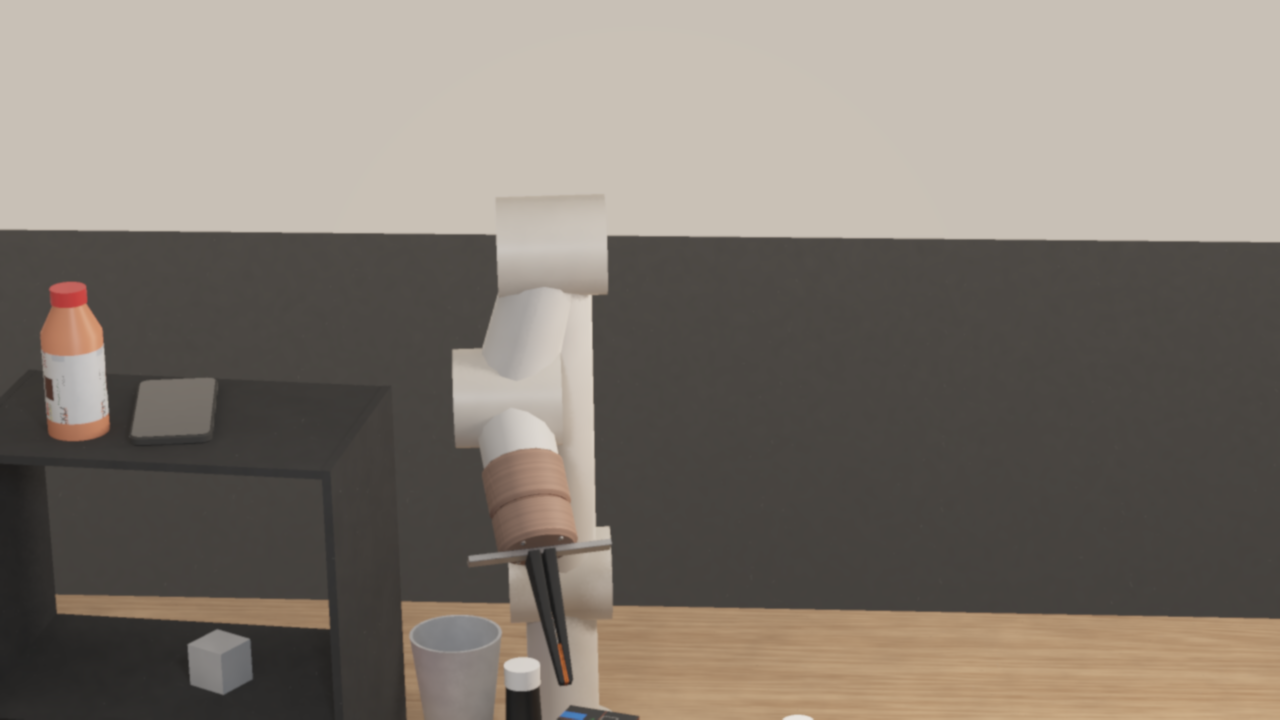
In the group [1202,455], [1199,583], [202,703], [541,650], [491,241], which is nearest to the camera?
[202,703]

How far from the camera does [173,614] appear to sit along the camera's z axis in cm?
371.6

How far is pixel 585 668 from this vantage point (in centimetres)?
331.1

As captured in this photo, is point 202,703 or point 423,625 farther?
point 423,625

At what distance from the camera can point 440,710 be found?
337.5 centimetres

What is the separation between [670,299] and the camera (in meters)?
7.172

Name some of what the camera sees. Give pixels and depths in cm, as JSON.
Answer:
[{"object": "bottle", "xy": [74, 367], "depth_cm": 285.5}, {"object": "block", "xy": [220, 661], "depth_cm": 294.2}]

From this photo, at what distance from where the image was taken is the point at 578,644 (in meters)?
3.296

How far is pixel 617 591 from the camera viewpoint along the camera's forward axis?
18.832 feet

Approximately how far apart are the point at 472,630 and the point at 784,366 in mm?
3386

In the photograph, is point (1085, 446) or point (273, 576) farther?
point (1085, 446)

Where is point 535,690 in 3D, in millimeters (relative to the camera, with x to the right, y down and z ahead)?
(-87, 276, 2858)

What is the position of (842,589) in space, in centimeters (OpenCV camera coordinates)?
(33.9, 38.4, 573.0)

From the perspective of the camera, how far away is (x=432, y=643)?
342.1cm

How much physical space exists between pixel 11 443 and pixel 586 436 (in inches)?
22.47

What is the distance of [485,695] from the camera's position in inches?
133.00

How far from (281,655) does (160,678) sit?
0.362ft

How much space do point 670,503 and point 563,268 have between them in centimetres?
307.6
